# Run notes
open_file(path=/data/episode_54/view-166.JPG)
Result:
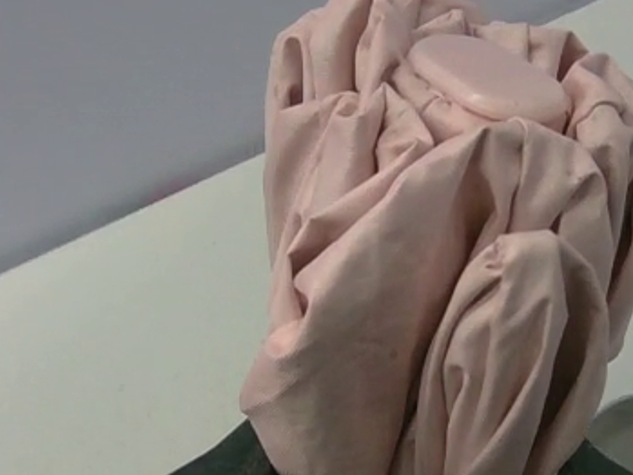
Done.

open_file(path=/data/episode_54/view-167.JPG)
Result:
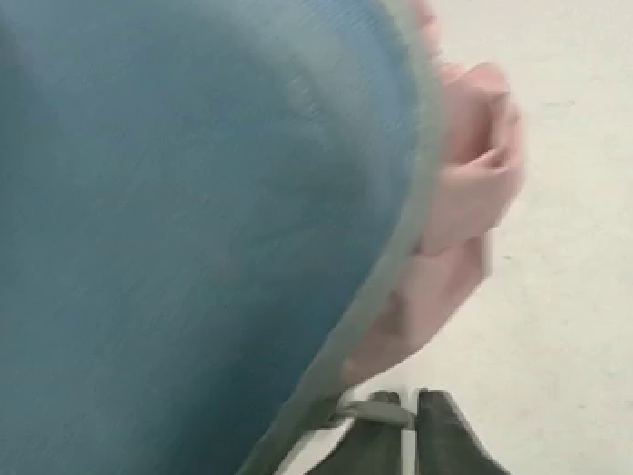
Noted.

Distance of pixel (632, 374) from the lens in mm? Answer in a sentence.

The estimated depth of pixel (632, 374) from the camera is 411 mm.

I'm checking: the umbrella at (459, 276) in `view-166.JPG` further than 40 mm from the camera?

yes

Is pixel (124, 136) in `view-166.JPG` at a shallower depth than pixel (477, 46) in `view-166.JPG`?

no

